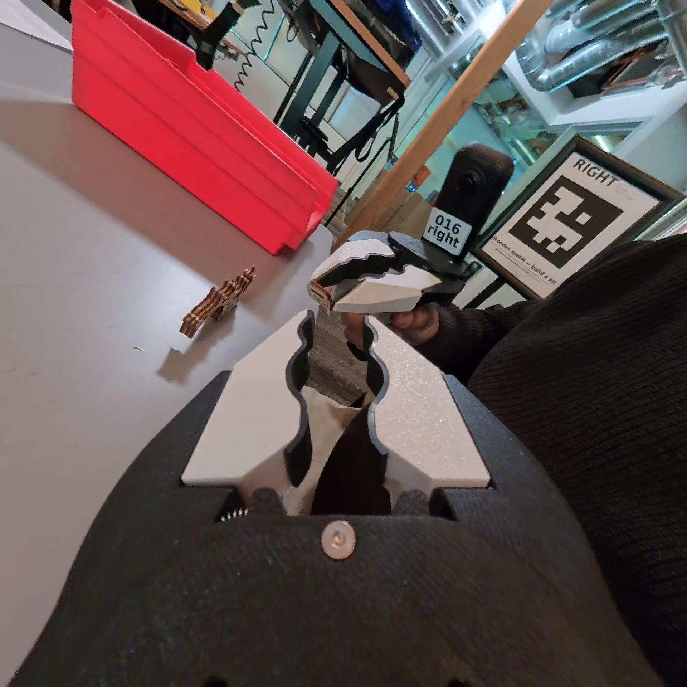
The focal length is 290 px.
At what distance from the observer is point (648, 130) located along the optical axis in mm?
2189

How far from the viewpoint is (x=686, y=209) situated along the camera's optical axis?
6.891 feet

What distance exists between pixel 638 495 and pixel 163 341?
304mm

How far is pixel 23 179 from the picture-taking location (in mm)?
209

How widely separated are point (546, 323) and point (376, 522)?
311 millimetres

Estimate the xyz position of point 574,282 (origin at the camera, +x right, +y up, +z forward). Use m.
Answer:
(0.236, 0.062, 0.294)

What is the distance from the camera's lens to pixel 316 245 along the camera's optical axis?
1.743ft

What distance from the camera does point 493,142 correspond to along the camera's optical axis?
4.787m

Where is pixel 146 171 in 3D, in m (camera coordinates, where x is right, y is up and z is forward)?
(-0.222, 0.194, 0.325)

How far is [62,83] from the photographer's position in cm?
33.7

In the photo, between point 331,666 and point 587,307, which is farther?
point 587,307

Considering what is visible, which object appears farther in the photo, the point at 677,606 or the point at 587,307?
the point at 587,307

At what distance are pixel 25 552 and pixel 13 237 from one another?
7.13 inches

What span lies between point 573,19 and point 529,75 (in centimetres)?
95.1

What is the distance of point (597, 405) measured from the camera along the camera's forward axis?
20.5cm

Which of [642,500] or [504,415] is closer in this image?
[642,500]

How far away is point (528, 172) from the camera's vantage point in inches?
126.98
